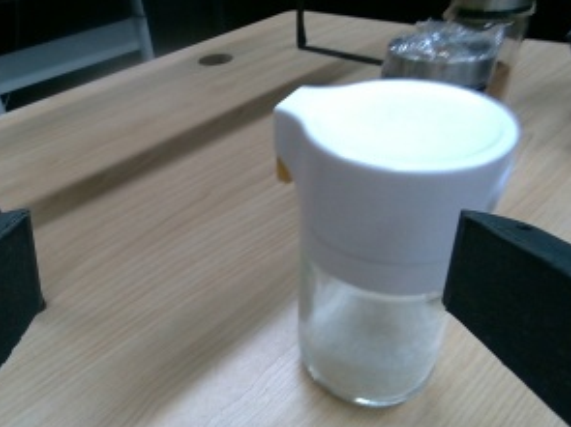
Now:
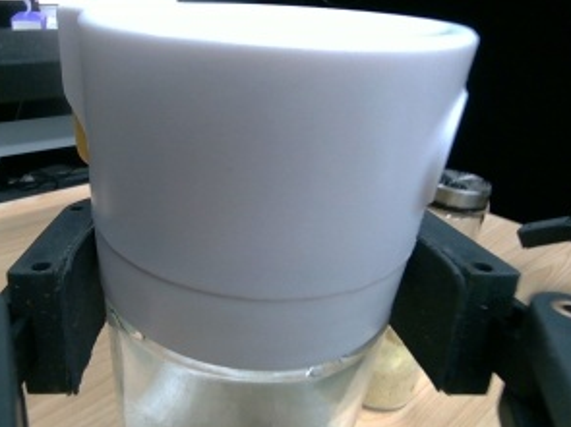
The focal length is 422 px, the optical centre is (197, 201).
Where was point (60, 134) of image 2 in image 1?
[64, 58]
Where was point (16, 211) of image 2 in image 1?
[32, 114]
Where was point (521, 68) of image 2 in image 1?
out of view
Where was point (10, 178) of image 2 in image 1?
hidden
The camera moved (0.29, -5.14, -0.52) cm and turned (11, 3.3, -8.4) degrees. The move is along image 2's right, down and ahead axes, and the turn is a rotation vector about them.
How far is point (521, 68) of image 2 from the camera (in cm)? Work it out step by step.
Same point in image 1: out of view, so can't triangulate
Depth by eye ~ 103.9 cm
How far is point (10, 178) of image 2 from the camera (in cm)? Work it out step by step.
Same point in image 1: hidden, so can't triangulate
Depth by eye ~ 206.8 cm
